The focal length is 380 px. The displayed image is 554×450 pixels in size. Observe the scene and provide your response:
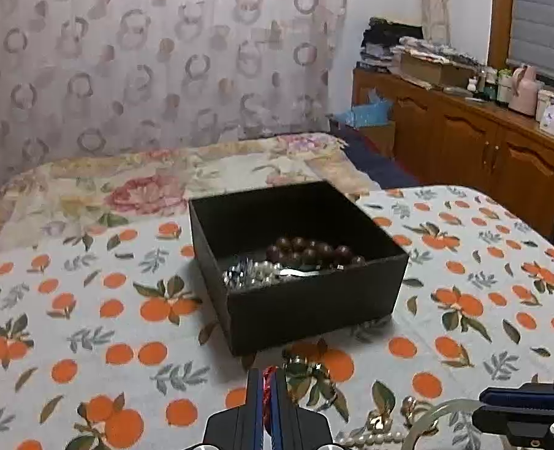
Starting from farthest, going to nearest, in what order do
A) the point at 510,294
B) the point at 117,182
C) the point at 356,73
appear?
the point at 356,73 → the point at 117,182 → the point at 510,294

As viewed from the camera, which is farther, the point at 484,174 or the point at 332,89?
the point at 332,89

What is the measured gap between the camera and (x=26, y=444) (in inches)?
6.35

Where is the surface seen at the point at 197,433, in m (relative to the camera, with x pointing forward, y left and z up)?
(0.185, 0.045, -0.116)

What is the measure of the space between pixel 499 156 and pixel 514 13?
3.135 ft

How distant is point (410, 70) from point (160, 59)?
4.340 feet

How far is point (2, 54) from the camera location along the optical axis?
1456mm

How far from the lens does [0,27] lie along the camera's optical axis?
1383 millimetres

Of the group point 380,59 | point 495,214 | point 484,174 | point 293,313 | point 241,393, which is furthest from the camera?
point 380,59

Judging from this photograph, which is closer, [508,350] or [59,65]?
[508,350]

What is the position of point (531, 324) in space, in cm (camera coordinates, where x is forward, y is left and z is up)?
(26.7, -22.3, -7.7)

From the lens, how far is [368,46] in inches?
84.51

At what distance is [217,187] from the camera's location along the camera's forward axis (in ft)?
3.77

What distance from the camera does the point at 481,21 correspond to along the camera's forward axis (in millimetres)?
1668

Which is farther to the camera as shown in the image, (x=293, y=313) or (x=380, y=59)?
(x=380, y=59)

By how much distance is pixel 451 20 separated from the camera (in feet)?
6.09

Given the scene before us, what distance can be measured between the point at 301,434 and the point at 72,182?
4.289ft

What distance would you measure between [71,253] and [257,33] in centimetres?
197.3

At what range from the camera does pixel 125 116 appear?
1.92 meters

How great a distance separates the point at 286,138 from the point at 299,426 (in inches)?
60.22

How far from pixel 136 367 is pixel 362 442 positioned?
15.2cm

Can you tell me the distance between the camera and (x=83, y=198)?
42.63 inches

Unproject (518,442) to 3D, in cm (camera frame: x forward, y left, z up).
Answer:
(13.1, -11.9, -9.8)
